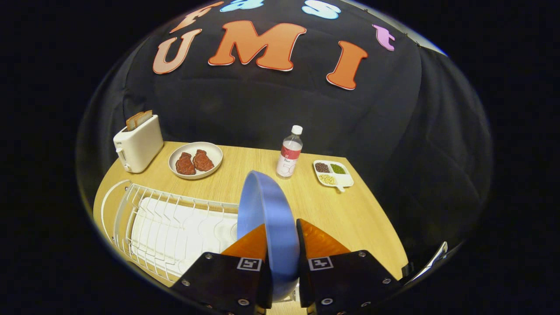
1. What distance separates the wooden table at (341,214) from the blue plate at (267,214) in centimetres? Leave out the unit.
34.4
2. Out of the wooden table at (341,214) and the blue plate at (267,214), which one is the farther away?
wooden table
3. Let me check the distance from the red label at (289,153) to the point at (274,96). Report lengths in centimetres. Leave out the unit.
29.0
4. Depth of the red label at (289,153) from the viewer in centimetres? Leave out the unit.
38.6
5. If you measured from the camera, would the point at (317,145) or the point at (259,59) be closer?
point at (259,59)
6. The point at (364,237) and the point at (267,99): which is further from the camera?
point at (267,99)
